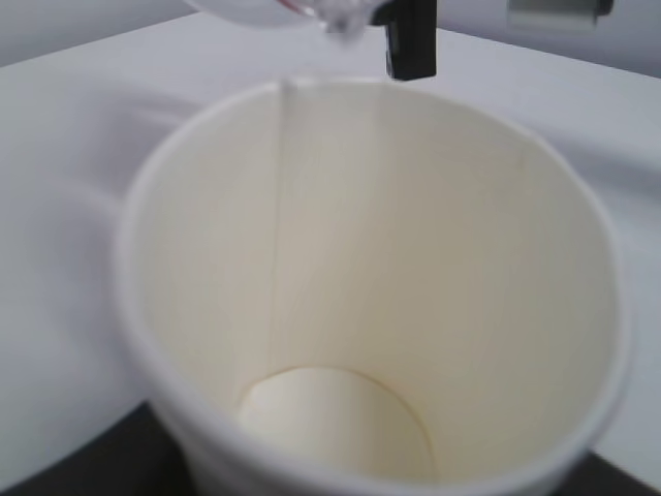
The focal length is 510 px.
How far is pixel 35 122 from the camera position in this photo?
0.310 m

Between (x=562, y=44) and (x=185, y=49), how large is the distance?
0.412 metres

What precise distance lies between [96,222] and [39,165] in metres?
0.066

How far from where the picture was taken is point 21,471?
0.455 feet

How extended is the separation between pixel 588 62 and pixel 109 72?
1.622 ft

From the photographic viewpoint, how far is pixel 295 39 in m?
0.512

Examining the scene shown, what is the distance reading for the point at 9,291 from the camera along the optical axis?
193 mm

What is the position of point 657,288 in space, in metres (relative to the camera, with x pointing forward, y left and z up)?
(0.233, -0.148, -0.026)

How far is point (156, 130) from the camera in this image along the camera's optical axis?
315 mm

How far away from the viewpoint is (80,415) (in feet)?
0.505

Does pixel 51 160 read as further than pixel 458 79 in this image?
No

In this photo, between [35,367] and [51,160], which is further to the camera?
[51,160]

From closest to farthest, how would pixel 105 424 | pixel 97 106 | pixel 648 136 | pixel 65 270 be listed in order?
pixel 105 424
pixel 65 270
pixel 97 106
pixel 648 136

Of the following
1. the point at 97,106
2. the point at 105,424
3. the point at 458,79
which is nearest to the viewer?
the point at 105,424

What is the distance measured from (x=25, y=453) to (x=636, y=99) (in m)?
0.507

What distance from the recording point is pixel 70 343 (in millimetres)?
176

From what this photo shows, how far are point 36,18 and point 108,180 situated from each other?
0.744ft

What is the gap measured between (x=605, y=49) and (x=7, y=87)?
567 mm

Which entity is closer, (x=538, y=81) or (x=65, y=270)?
(x=65, y=270)

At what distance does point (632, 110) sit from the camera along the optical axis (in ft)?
1.416

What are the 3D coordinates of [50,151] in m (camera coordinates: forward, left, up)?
(0.282, 0.154, 0.044)

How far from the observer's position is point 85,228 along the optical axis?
0.750 ft

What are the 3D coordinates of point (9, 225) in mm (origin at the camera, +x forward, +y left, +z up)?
(226, 141, 2)
